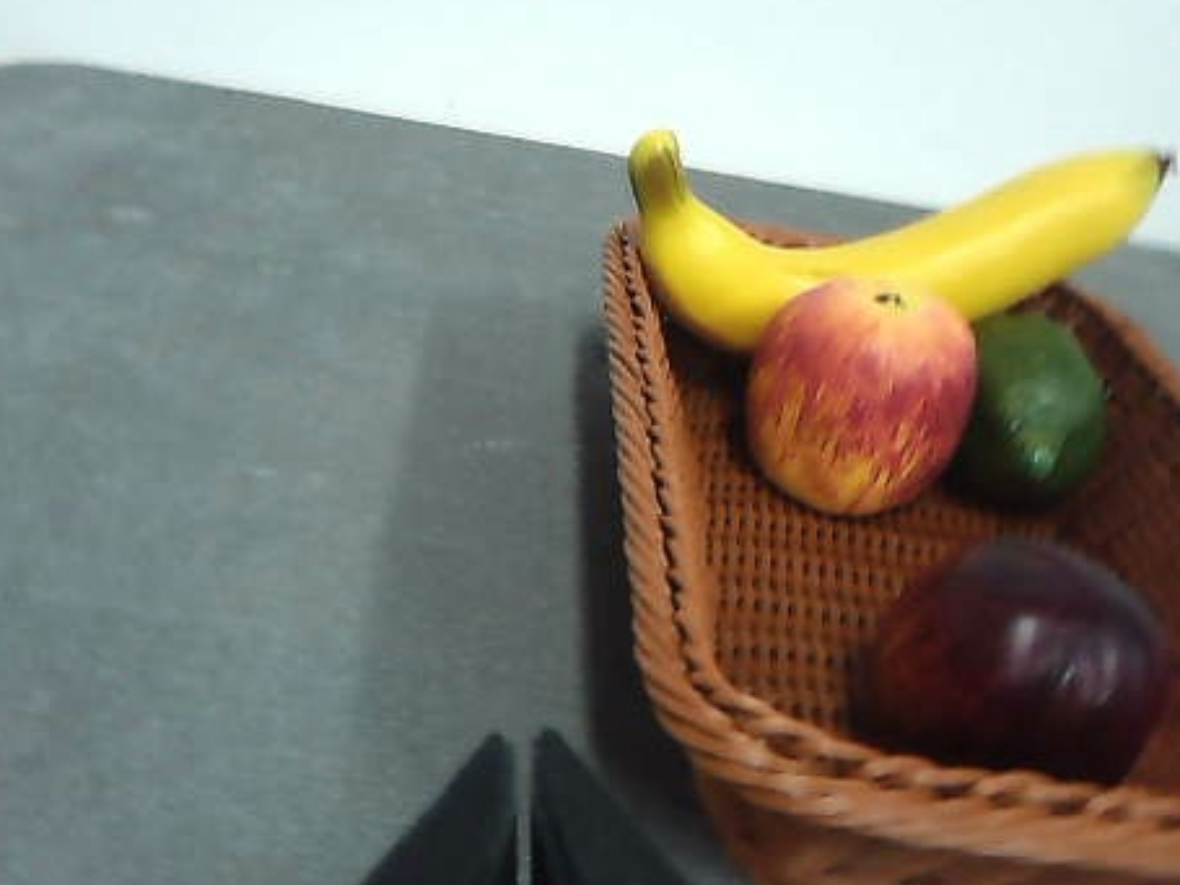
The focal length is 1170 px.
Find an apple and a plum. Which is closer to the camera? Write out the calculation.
Apple: at (862, 393), depth ≈ 35.0 cm
Plum: at (1023, 657), depth ≈ 25.3 cm
Comparison: 25.3 < 35.0
Closer to the camera: plum
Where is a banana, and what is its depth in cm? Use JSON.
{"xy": [896, 250], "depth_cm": 41.9}
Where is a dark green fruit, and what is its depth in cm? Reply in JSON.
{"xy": [1030, 406], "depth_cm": 37.8}
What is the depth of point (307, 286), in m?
0.491
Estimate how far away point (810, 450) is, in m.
0.364
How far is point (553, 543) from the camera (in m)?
0.365
